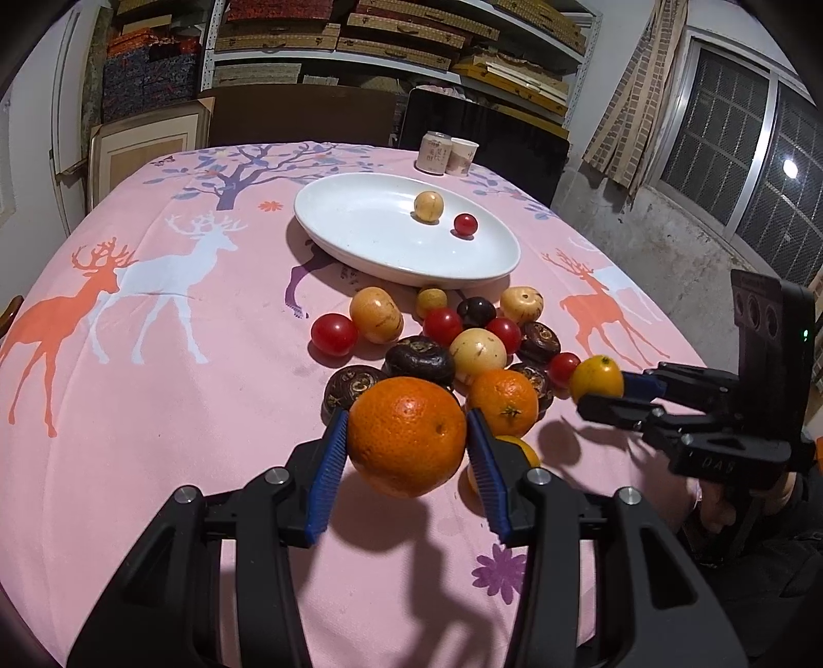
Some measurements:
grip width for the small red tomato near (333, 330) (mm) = 31
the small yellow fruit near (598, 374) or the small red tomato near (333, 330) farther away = small red tomato
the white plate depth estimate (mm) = 358
